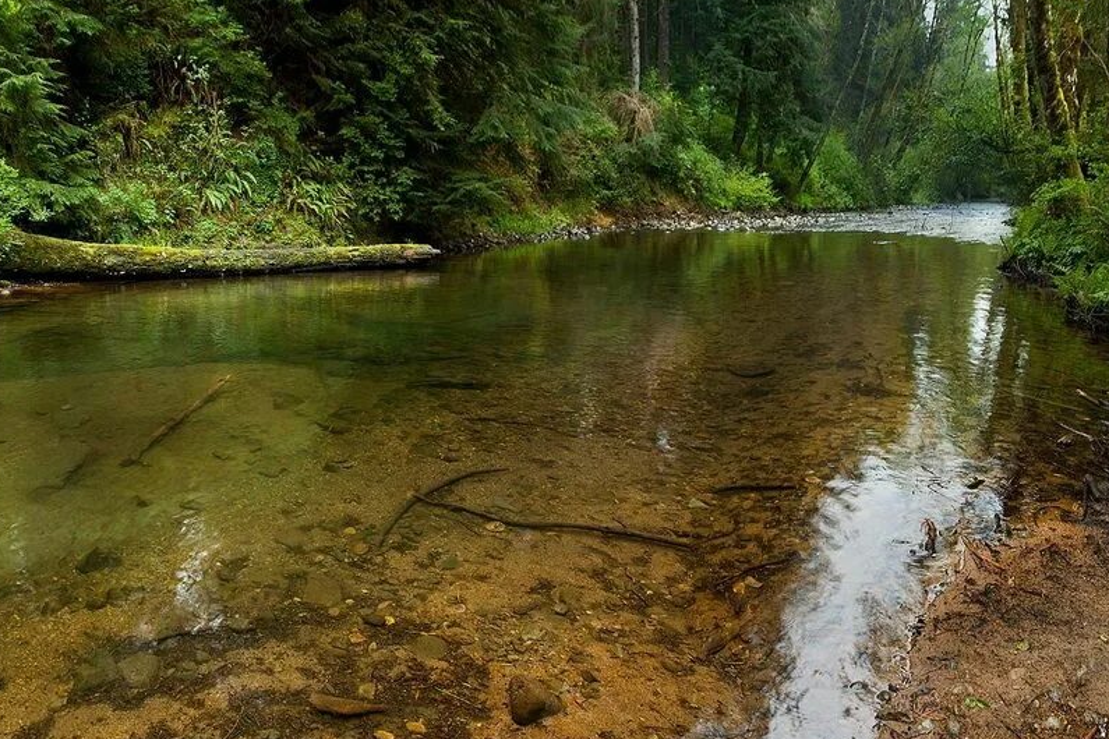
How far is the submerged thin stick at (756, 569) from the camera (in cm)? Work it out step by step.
Edge pixels: (711, 583), (800, 554)
Real span ~ 39.8 cm
Span in the image = sqrt((800 - 711)**2 + (583 - 554)**2) = 94 px
Focal length ~ 760 px
Depth = focal length * real span / span in the image = 760 * 39.8 / 94 = 321.8 cm
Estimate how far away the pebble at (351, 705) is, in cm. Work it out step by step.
Edge pixels: (308, 699), (382, 712)
Real span ~ 23.7 cm
Span in the image = sqrt((382 - 308)**2 + (712 - 699)**2) = 75 px
Depth = focal length * real span / span in the image = 760 * 23.7 / 75 = 240.2 cm
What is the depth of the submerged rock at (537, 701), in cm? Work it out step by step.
Edge pixels: (506, 701), (561, 701)
Real span ~ 17.5 cm
Span in the image = 561 - 506 = 55 px
Depth = focal length * real span / span in the image = 760 * 17.5 / 55 = 241.8 cm
